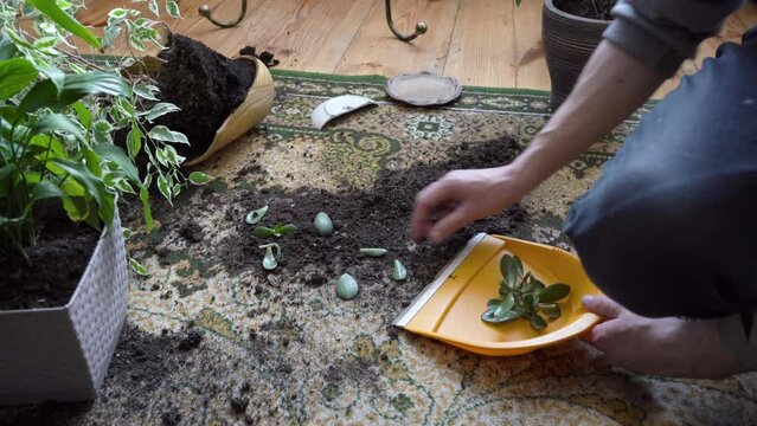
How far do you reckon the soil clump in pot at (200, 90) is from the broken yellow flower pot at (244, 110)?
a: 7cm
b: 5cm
a
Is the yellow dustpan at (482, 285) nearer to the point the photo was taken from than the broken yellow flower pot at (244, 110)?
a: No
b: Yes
b
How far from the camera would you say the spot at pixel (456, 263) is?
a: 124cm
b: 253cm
a
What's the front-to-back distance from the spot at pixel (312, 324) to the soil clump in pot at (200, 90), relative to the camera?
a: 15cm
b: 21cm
b
